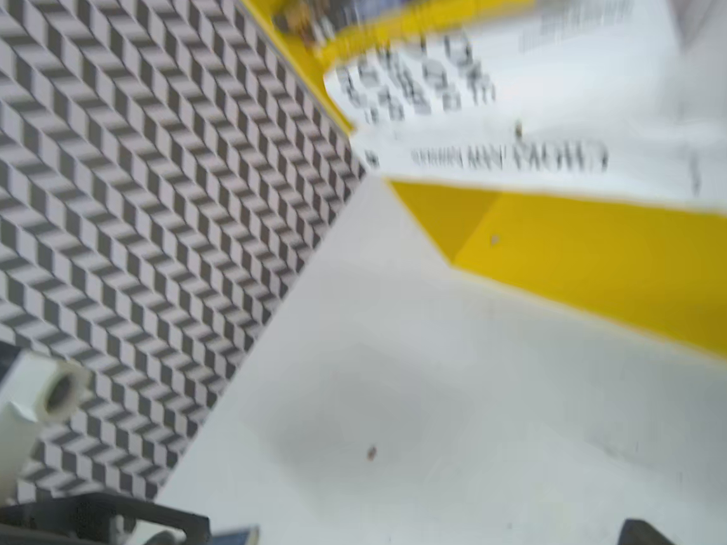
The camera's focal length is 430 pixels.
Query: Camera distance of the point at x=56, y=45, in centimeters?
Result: 48.6cm
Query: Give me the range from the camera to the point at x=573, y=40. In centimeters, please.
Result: 15.0cm
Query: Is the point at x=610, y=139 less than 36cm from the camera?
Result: yep
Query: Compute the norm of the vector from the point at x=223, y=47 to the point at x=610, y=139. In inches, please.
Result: 22.3in
